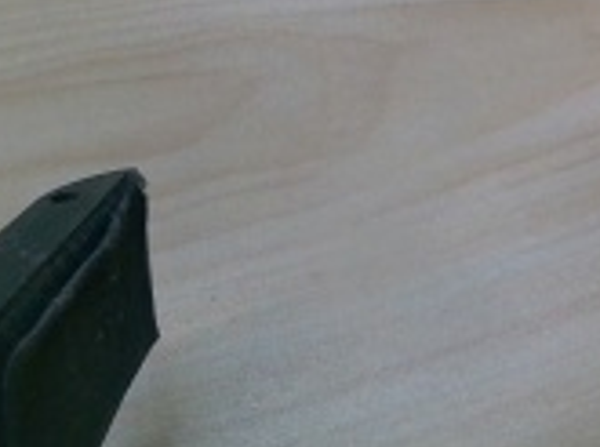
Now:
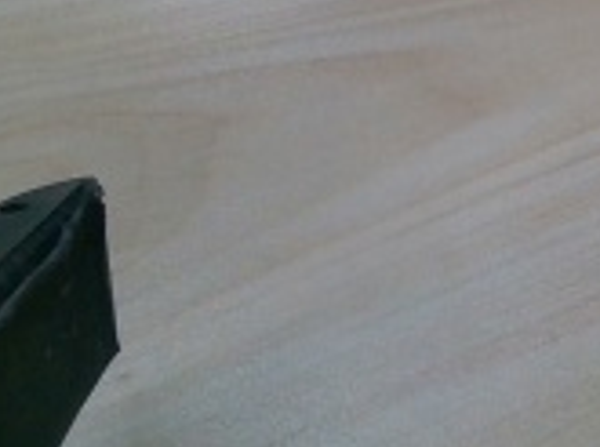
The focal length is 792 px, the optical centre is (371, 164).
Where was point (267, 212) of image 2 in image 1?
[439, 136]
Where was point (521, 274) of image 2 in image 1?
out of view
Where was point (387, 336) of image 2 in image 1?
[556, 258]
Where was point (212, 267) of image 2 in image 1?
[390, 181]
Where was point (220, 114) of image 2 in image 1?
[391, 42]
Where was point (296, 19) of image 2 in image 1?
out of view
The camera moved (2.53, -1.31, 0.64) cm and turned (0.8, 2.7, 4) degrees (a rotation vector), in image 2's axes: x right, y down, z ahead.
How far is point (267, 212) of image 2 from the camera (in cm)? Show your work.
Match in image 1: (439, 136)
Lens distortion: small
With the camera's turn undone = (439, 136) rotated by (-0.8, -2.7, -4) degrees = (400, 144)
Shift in x = 400 − 267 = 133 px
Pixels from centre = 400 − 371 = 29 px
Depth = (focal length × move right − pixels from centre × move ahead) ÷ shift = (792 × 2.53 − 29 × 0.64) ÷ 133 = (2003.76 − 18.56) ÷ 133 = 1985.2 ÷ 133 = 14.9 cm
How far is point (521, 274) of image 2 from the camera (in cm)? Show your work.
Match in image 1: out of view, so can't triangulate
Depth ≈ 14.9 cm
